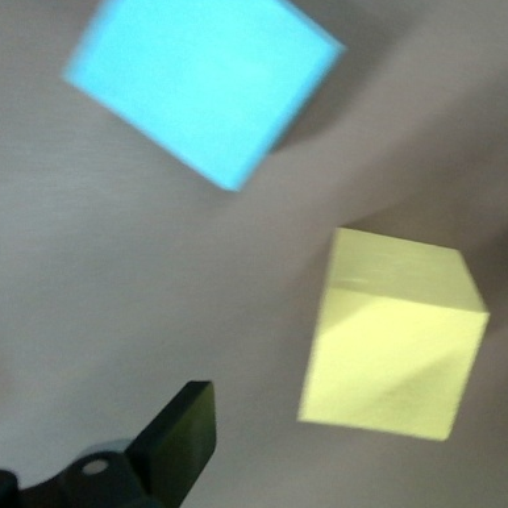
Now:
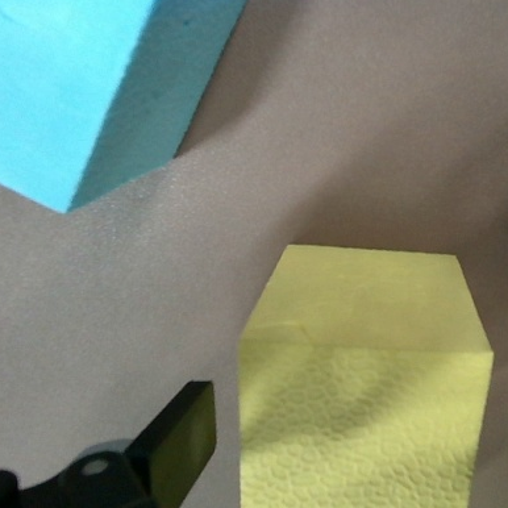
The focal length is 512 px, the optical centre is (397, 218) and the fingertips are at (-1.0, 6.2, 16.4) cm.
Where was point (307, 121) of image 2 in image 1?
[369, 141]
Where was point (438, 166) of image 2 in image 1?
[459, 186]
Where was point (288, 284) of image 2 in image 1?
[350, 255]
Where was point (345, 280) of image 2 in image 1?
[387, 257]
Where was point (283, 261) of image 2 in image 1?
[342, 238]
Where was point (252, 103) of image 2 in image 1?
[331, 124]
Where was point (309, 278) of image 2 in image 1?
[363, 253]
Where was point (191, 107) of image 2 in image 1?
[292, 122]
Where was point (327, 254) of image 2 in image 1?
[370, 237]
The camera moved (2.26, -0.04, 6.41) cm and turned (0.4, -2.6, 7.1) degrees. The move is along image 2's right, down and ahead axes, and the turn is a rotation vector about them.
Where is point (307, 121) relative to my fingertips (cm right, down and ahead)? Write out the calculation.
Match in image 1: (369, 141)
Lens distortion: small
Corrected for the turn = (369, 141) rotated by (-0.4, 2.6, -7.1) degrees = (383, 147)
Parallax in x = 383 − 307 = 76 px
Pixels from centre = 383 − 397 = -14 px
Depth = (focal length × move right − pixels from centre × move ahead) / parallax = (512 × 2.26 − (-14) × 6.41) / 76 = (1157.12 − (-89.74)) / 76 = 1246.86 / 76 = 16.4 cm
Right of the camera = (x − centre x) × depth / focal length = (307 − 397) × 16.4 / 512 = -2.9 cm
Down from the camera = (y − centre y) × depth / focal length = (121 − 218) × 16.4 / 512 = -3.1 cm
Offset = (right, down, depth) − fingertips = (-2.9, -3.1, 16.4) − (-1.0, 6.2, 16.4) = (-1.9, -9.3, 0.0) cm
Would closing now pinch that exact spot? no
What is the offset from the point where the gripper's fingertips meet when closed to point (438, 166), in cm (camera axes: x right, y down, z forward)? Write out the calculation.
Match in image 1: (459, 186)
Lens distortion: small
Corrected for the turn = (459, 186) rotated by (-0.4, 2.6, -7.1) degrees = (478, 180)
Parallax in x = 478 − 438 = 40 px
Pixels from centre = 478 − 397 = 81 px
Depth = (focal length × move right − pixels from centre × move ahead) / parallax = (512 × 2.26 − 81 × 6.41) / 40 = (1157.12 − 519.21) / 40 = 637.91 / 40 = 15.9 cm
Right of the camera = (x − centre x) × depth / focal length = (438 − 397) × 15.9 / 512 = 1.3 cm
Down from the camera = (y − centre y) × depth / focal length = (166 − 218) × 15.9 / 512 = -1.6 cm
Offset = (right, down, depth) − fingertips = (1.3, -1.6, 15.9) − (-1.0, 6.2, 16.4) = (2.3, -7.8, -0.5) cm
Would closing now pinch that exact spot? no
